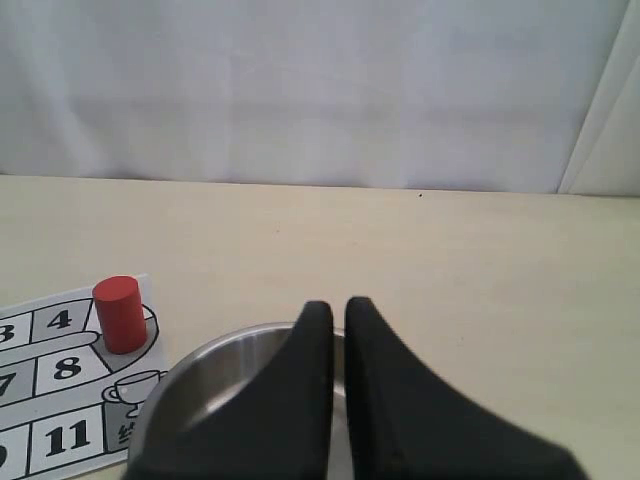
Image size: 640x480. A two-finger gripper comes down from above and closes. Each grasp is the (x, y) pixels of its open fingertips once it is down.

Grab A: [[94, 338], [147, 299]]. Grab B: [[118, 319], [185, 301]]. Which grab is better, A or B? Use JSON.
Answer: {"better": "A", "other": "finger_hits_object"}

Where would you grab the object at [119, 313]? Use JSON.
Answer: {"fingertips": [[84, 327], [156, 309]]}

